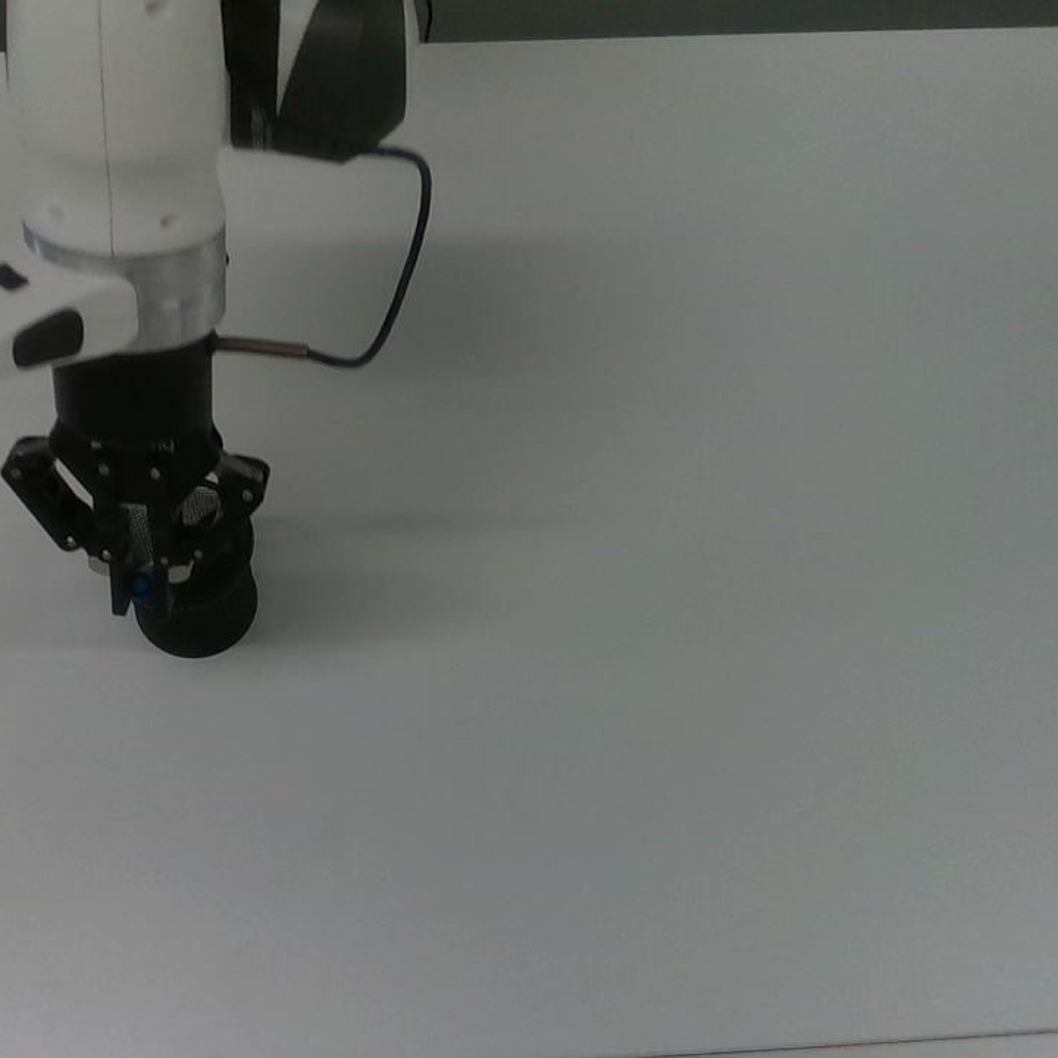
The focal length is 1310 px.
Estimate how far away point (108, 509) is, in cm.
65.7
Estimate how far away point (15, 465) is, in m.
0.651
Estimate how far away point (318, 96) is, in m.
0.591
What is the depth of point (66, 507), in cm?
69.0
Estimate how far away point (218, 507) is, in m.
0.673
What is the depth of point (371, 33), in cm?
57.8
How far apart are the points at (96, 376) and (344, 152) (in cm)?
16.5
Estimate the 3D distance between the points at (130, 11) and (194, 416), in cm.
19.2
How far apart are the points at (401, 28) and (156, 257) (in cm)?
15.8
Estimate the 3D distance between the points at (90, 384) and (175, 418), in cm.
4.2
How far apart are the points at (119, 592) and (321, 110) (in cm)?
27.1
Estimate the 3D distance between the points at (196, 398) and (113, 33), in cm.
17.7
